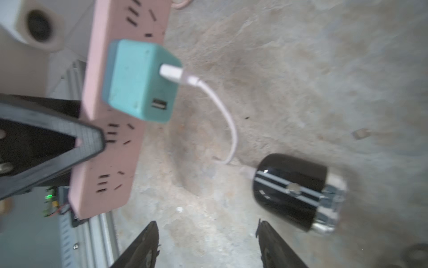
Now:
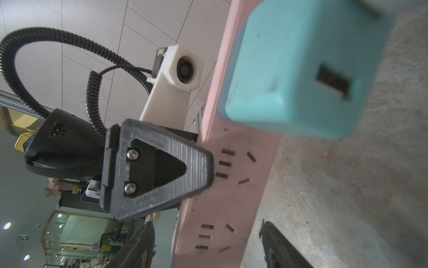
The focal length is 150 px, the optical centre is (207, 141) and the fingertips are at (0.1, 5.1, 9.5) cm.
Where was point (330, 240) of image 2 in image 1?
[181, 179]
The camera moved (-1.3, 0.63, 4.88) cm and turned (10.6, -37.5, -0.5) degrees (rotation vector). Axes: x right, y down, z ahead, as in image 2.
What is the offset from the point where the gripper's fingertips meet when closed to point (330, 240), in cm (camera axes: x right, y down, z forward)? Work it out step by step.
Match in image 1: (181, 179)
Lens distortion: small
With the camera's turn undone = (181, 179) rotated by (-10.6, 37.5, 0.5) degrees = (287, 218)
Shift in x = 287 - 330 = -43 px
Pixels from centre = 287 - 207 = 80 px
Depth = (focal length × move right - pixels from centre × move ahead) / shift = (150 × (-1.3) - 80 × 4.88) / (-43) = (-195 - 390.4) / (-43) = -585.4 / (-43) = 13.6 cm
Right of the camera ≈ 11.2 cm
Down from the camera ≈ 8.3 cm
Offset = (right, down, depth) - fingertips = (11.2, 8.3, 13.6) - (0.1, 5.1, 9.5) = (11.1, 3.2, 4.1) cm
Between the fingers? no
